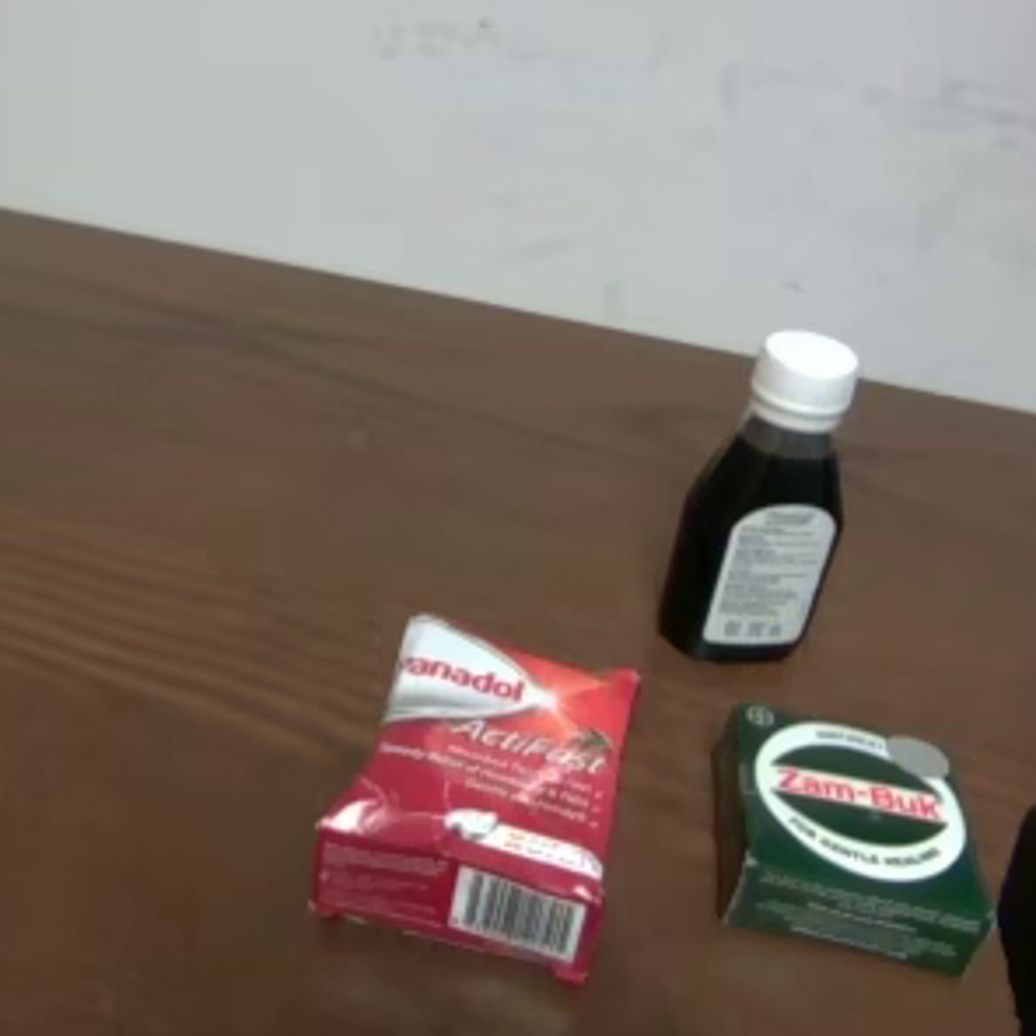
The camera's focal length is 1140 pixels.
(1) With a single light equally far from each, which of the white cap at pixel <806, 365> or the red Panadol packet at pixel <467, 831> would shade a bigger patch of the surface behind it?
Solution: The red Panadol packet
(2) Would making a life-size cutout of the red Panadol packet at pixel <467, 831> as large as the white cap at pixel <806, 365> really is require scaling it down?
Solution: Yes
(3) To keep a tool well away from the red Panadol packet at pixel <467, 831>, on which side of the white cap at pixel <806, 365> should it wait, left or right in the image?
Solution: Right
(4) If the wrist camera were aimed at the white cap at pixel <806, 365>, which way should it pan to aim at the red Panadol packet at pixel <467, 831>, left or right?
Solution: Left
